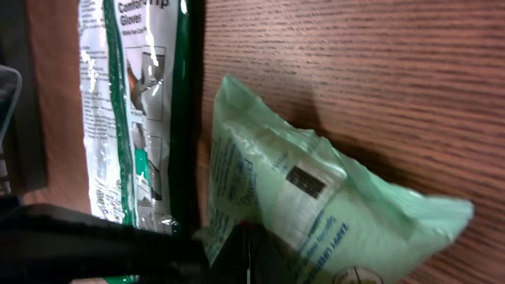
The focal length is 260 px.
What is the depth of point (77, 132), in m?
0.280
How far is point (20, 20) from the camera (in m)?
0.340
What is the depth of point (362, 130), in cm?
8.9
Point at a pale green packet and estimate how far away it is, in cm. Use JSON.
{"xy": [360, 228], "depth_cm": 7.4}
